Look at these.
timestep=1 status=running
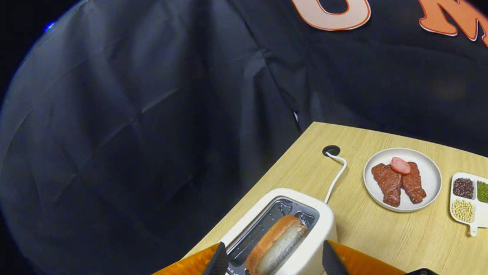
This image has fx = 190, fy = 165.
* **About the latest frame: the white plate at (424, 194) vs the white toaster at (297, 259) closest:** the white toaster
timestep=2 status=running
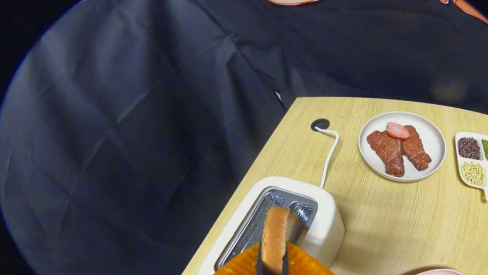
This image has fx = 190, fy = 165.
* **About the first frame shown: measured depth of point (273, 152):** 1.071 m
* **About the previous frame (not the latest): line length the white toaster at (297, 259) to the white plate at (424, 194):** 0.339 m
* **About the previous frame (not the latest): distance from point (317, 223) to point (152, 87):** 0.746 m
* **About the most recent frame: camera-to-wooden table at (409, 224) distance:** 0.209 m
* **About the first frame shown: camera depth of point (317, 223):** 0.206 m
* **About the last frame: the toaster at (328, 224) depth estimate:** 0.169 m
